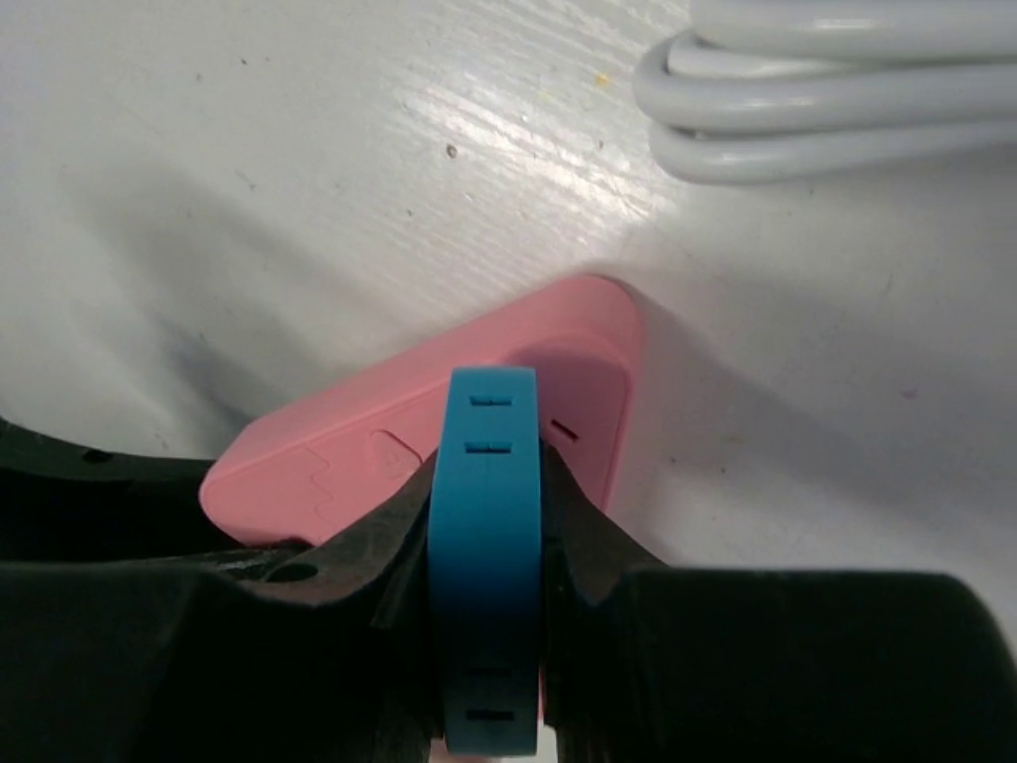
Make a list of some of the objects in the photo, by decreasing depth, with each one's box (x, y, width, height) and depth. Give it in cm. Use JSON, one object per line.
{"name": "pink plastic object", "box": [200, 275, 442, 270], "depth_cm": 16.7}
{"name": "white coiled cable", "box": [634, 0, 383, 184], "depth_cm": 8.9}

